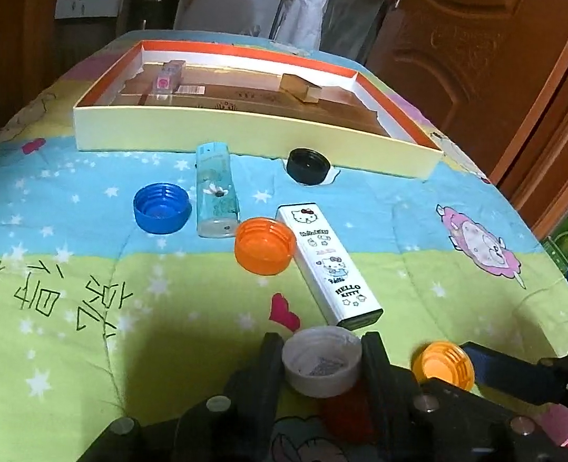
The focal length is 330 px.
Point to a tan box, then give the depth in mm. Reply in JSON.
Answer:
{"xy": [301, 88], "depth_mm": 316}

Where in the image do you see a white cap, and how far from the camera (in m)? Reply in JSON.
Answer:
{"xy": [322, 367], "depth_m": 0.110}

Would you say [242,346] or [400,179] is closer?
[242,346]

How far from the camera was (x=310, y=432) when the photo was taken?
10.3 centimetres

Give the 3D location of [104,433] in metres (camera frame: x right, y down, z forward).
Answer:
(-0.049, 0.050, 0.062)

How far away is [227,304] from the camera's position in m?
0.138

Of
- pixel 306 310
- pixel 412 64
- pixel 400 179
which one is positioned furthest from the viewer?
pixel 412 64

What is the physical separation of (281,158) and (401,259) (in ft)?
0.371

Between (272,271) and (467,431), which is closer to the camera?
(467,431)

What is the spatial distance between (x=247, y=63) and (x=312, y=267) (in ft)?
1.091

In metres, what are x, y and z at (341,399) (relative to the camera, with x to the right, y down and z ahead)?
(0.021, 0.063, 0.109)

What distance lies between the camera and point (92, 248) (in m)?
0.139

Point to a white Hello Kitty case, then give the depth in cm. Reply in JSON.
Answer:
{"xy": [330, 264], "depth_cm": 15.5}

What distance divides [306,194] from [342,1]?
2102 millimetres

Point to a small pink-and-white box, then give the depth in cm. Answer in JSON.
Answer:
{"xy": [167, 79], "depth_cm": 26.3}

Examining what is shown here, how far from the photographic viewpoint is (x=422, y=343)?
0.143m

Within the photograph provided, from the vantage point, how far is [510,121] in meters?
0.545

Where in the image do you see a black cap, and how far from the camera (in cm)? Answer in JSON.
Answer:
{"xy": [309, 165], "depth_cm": 22.1}

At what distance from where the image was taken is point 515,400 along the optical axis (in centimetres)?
12.4

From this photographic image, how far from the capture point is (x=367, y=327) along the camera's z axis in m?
0.145

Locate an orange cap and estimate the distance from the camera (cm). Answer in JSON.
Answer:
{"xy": [264, 246], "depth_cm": 15.9}

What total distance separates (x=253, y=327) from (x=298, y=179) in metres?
0.117

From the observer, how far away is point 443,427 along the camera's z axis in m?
0.059
